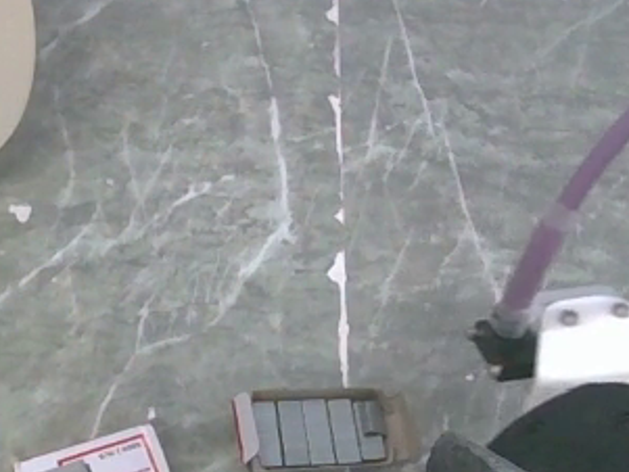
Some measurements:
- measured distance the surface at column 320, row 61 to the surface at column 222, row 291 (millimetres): 183
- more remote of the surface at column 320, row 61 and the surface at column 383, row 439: surface at column 320, row 61
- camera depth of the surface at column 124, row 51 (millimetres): 560
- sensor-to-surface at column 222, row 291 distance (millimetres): 487
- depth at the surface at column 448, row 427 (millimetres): 478
